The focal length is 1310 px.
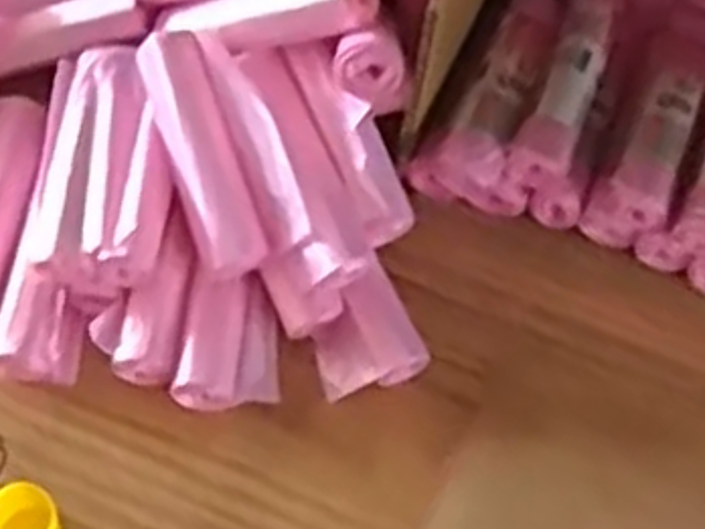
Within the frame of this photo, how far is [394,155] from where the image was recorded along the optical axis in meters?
0.640

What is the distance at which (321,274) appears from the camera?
0.597 m

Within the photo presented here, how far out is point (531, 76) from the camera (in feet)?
2.169

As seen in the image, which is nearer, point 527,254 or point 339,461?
point 339,461

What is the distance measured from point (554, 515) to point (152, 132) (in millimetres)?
256

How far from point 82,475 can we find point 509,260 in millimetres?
235

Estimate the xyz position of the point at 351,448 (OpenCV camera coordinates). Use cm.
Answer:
(-0.1, 8.5, 60.5)

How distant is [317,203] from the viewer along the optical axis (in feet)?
1.982

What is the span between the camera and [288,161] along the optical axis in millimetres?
609

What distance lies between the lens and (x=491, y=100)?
64.3 cm

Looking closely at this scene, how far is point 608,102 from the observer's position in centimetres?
67.5

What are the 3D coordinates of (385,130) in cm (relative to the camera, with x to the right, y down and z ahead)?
(1.6, -6.5, 64.1)

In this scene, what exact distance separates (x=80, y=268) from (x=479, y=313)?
19.4cm

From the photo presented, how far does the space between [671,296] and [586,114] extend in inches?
3.92

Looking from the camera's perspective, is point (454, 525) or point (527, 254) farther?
point (527, 254)

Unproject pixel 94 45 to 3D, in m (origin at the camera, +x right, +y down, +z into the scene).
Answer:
(-0.128, -0.109, 0.646)

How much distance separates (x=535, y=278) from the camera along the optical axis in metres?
0.661

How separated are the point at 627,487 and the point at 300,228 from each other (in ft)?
0.620

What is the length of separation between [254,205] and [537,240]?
0.153 metres

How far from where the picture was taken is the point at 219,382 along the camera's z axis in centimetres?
60.1
